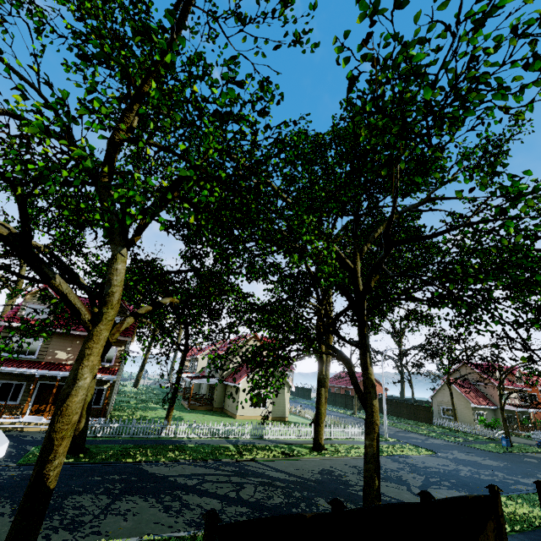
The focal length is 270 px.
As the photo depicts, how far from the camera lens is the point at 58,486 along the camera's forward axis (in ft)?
34.6

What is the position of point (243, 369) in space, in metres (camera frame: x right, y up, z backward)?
(-3.10, -11.56, -31.48)

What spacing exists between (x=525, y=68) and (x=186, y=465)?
737 inches

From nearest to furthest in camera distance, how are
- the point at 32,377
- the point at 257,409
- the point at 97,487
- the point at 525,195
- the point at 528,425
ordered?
the point at 525,195 < the point at 97,487 < the point at 32,377 < the point at 257,409 < the point at 528,425

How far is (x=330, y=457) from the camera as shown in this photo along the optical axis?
18.2 metres

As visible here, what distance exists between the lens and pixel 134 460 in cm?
1401

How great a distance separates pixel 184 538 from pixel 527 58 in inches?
542

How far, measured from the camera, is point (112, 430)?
1738cm

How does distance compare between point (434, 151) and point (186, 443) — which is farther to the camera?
point (186, 443)

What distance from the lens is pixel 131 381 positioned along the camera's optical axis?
5712cm

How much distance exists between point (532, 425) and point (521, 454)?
60.4ft

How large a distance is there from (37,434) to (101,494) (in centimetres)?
984

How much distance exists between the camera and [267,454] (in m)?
17.4

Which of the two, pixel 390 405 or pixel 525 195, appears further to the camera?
pixel 390 405

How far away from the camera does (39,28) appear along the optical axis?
8000 millimetres

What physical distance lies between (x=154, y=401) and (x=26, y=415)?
16.1 metres

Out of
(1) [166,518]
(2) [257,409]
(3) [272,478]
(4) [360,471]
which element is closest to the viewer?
(1) [166,518]

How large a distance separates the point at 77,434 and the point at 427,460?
76.1 feet

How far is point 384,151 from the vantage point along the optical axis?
5.20m

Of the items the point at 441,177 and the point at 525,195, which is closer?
the point at 525,195

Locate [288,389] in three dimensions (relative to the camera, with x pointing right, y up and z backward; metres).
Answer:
(2.08, -13.56, -30.89)

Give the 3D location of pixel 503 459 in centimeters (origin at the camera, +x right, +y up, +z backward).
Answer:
(1967, -1595, -2284)

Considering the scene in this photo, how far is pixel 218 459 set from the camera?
15508 millimetres
